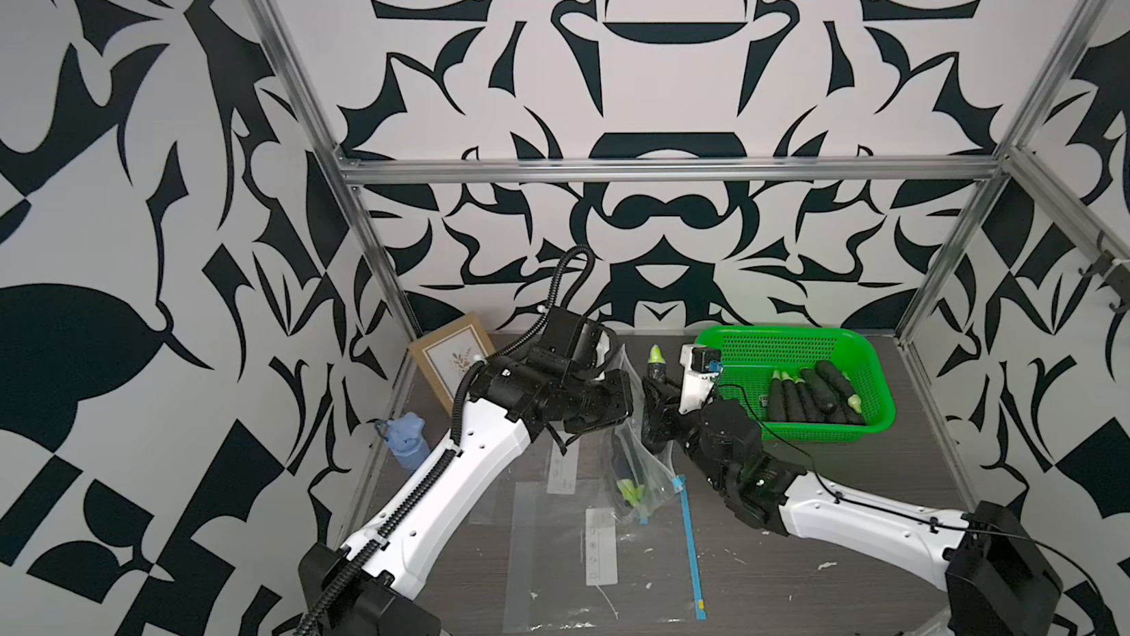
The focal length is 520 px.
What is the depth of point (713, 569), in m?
0.887
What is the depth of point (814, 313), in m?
1.237
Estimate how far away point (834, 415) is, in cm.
103.4
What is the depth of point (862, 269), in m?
1.143
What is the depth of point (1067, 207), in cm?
78.3
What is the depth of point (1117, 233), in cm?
73.1
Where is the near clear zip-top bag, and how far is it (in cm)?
(625, 568), 88.6 cm
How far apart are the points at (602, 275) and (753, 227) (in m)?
0.332
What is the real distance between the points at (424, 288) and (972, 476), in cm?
123.5
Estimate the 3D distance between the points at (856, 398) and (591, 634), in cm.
67.6
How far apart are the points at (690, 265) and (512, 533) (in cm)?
65.7
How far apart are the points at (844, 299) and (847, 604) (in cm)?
67.7
